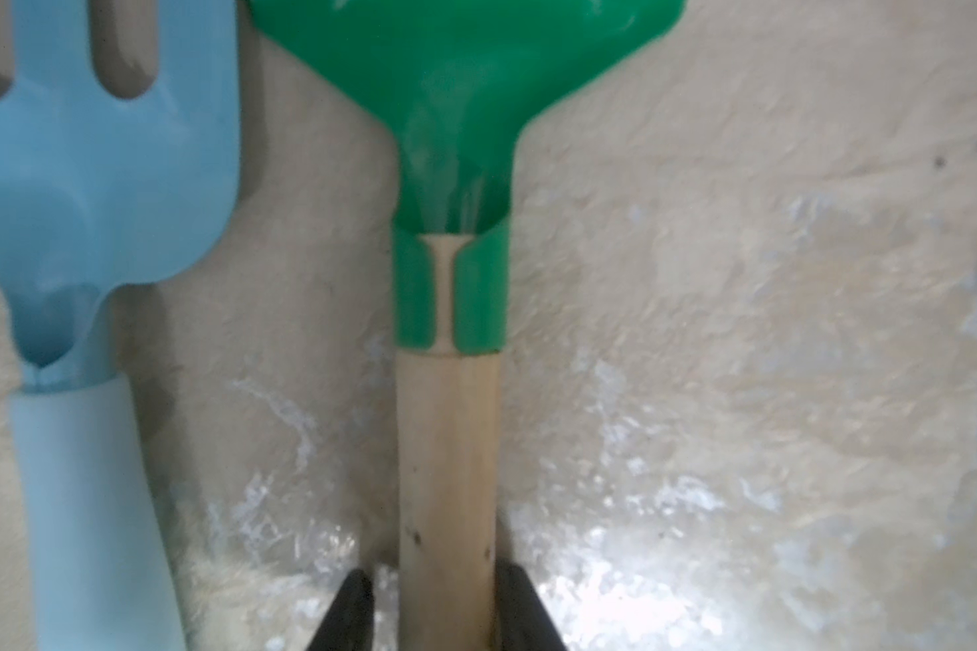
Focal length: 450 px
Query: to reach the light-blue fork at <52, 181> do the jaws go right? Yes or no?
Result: No.
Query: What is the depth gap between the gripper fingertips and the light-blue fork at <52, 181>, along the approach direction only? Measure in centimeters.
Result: 2.1
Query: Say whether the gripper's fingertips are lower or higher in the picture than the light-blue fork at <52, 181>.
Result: Lower.
